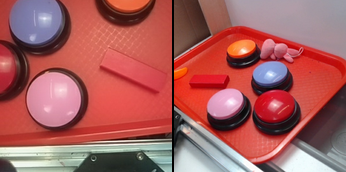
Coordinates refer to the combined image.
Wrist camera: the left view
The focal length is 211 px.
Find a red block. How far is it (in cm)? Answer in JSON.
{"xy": [134, 70], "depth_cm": 28.9}
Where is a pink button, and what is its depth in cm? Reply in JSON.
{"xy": [55, 98], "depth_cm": 27.4}
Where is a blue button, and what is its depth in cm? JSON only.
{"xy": [37, 21], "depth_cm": 27.0}
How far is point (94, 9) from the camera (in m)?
0.303
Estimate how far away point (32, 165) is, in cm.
29.9
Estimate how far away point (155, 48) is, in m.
0.304
